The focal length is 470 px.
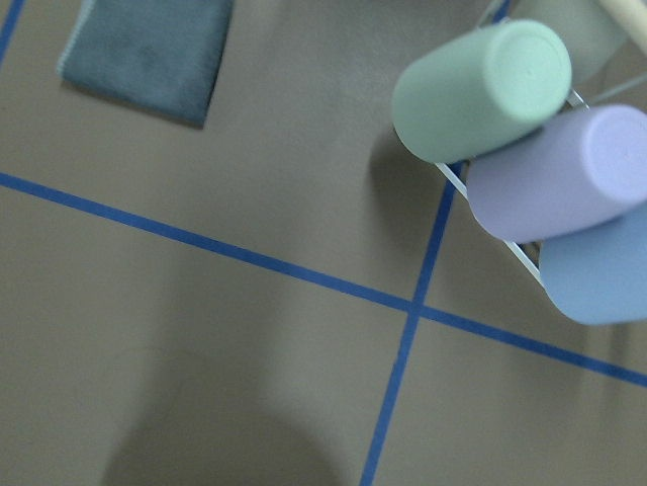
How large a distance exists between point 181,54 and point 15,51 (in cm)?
15.3

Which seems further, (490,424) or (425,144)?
(490,424)

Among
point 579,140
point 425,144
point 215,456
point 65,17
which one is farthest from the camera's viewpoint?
point 65,17

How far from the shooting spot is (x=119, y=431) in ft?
1.270

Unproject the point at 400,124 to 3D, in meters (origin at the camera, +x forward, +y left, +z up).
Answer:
(0.334, -0.054, 0.084)

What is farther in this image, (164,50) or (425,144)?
(164,50)

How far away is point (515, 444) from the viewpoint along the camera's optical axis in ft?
1.297

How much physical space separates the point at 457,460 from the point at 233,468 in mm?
188

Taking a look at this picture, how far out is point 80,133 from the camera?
0.411 meters

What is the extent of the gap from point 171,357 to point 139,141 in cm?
19.0

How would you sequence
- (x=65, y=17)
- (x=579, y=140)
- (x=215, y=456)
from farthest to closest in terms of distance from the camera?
(x=65, y=17)
(x=215, y=456)
(x=579, y=140)

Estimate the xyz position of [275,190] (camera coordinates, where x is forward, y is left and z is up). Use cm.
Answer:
(41.1, 4.3, 4.5)

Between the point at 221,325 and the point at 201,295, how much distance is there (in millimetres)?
31

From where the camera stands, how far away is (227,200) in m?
0.409

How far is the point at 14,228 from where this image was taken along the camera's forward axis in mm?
401

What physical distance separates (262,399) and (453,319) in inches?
6.96

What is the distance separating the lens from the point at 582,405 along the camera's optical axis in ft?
1.314

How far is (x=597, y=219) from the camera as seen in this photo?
0.861 ft

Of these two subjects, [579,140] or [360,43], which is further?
[360,43]

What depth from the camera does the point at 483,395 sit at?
0.399 metres

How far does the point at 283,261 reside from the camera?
40.5cm

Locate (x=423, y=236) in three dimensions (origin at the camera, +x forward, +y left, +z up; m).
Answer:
(0.411, -0.086, 0.004)

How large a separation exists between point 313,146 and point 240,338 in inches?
7.06
